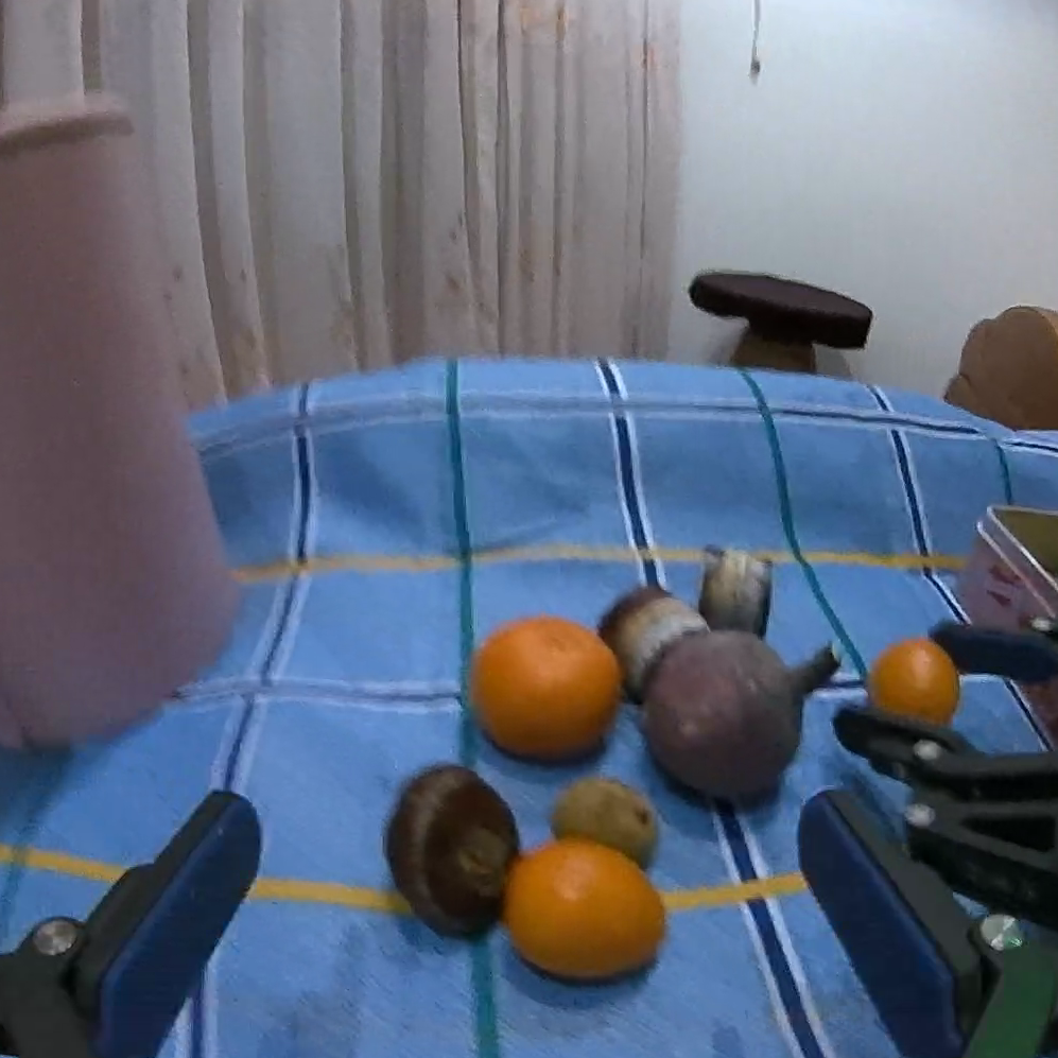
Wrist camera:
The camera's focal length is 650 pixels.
**Suppose I flip the picture like a mirror. Where does the tall pink jug land relative to the dark brown fruit located at 453,840: right or left? Return JSON.**
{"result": "right"}

**Dragging a cursor across the photo from the right edge to the left edge, which would it pass first, the dark brown fruit located at 453,840 or the tall pink jug? Return JSON.**
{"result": "the dark brown fruit"}

